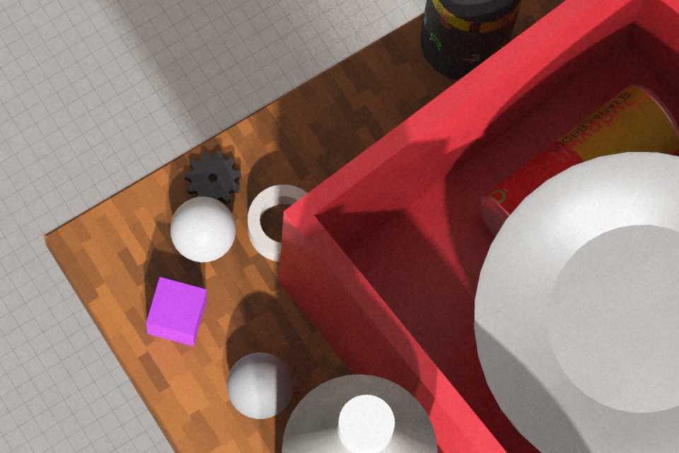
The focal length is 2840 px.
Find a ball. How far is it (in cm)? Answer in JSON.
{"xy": [259, 385], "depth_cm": 180.9}
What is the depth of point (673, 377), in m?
1.72
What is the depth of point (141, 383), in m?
1.85
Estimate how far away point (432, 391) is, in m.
1.68
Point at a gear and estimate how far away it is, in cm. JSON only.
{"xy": [216, 170], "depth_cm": 188.2}
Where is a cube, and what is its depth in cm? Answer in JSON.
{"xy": [176, 311], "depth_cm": 183.1}
